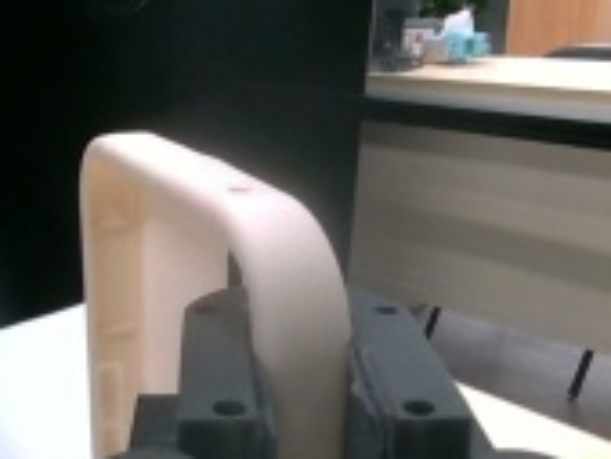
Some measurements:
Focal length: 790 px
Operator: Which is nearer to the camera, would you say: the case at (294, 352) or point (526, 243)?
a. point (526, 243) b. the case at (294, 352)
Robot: b
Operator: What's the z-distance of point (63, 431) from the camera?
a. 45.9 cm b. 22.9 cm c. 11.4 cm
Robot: a
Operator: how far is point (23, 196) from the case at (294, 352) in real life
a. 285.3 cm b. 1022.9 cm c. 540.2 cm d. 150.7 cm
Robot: d
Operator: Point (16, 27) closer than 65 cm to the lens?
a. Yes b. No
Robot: b
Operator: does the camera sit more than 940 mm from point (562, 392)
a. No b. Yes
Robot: b
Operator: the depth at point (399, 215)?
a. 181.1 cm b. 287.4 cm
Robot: a
